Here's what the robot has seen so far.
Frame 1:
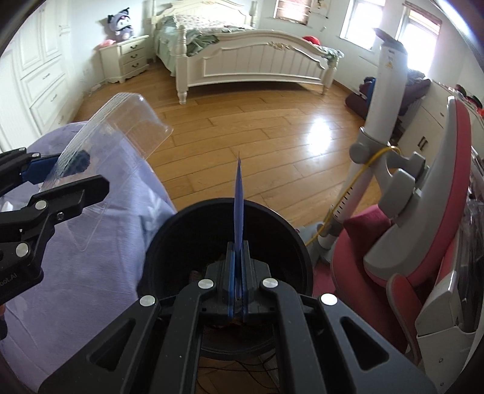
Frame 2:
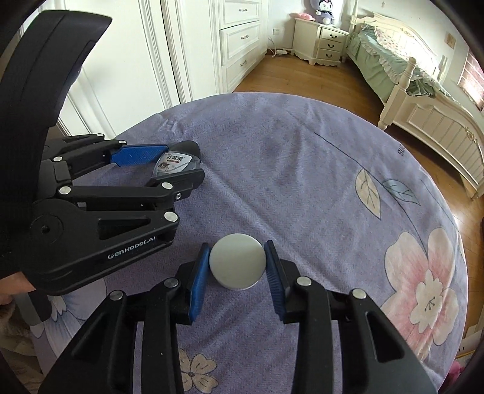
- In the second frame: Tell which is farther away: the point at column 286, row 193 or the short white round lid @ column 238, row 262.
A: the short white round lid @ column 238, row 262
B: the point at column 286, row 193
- B
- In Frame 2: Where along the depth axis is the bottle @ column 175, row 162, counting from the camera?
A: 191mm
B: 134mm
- B
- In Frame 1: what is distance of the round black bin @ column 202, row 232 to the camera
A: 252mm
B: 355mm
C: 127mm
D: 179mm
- B
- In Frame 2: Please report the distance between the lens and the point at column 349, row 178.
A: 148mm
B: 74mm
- A
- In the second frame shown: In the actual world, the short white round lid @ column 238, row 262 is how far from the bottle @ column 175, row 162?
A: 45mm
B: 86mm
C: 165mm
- B
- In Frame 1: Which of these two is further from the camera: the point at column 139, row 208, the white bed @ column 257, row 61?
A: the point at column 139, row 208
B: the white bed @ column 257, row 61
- B
